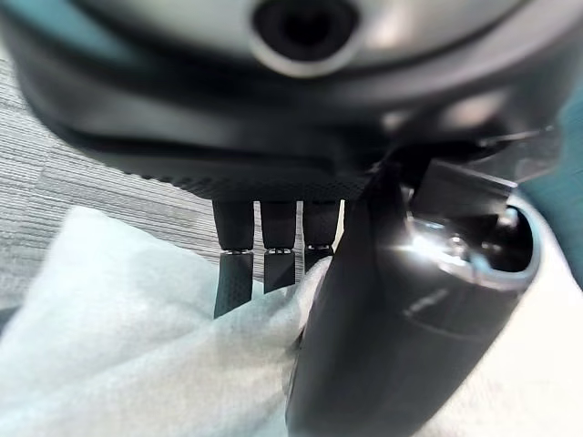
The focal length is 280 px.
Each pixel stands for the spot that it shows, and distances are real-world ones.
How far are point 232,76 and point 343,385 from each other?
0.096 metres

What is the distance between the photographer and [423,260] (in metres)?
0.064

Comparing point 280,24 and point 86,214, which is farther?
point 86,214

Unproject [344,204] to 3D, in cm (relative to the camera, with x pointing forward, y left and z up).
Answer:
(10.9, -1.6, 1.0)

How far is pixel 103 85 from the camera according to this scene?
0.053m

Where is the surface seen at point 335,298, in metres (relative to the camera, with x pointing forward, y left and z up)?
(0.088, -0.010, -0.022)

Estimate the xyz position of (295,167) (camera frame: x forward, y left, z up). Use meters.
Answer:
(0.075, 0.002, 0.017)

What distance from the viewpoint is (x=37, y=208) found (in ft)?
1.249

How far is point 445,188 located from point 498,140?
0.047 ft

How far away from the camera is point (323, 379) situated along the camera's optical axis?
3.91 inches

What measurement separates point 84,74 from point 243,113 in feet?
0.099

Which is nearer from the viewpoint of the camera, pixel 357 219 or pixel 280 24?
pixel 280 24

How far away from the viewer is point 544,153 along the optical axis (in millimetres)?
63

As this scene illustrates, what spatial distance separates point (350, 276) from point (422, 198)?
1.19 inches

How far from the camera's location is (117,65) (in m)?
0.052

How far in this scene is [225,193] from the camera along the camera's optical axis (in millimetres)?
95

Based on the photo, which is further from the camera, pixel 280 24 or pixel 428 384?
pixel 428 384

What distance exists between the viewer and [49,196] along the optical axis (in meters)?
0.390

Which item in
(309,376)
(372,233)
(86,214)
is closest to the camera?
(372,233)

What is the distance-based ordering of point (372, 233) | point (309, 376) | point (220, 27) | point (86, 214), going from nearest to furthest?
1. point (220, 27)
2. point (372, 233)
3. point (309, 376)
4. point (86, 214)

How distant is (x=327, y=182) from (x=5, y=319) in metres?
0.196

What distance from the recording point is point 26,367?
0.140 m

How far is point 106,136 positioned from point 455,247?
8.5 centimetres
